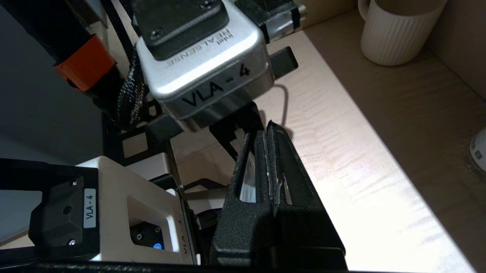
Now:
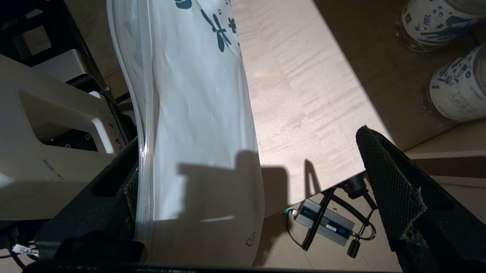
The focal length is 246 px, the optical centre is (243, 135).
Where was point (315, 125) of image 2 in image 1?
[385, 254]
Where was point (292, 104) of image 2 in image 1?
[358, 227]
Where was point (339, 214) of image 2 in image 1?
out of view
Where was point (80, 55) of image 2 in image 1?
[166, 158]
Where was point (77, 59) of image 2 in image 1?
[164, 160]
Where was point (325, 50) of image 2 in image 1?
[391, 175]
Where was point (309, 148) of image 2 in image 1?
out of view
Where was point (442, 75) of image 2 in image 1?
out of view
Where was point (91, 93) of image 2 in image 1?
[168, 191]
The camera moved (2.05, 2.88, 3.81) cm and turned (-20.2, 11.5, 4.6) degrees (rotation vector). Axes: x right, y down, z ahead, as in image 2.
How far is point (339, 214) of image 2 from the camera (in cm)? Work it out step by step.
Same point in image 1: out of view, so can't triangulate
Depth ≈ 98.1 cm
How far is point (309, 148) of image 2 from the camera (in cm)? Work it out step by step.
Same point in image 1: out of view, so can't triangulate
Depth ≈ 29.4 cm
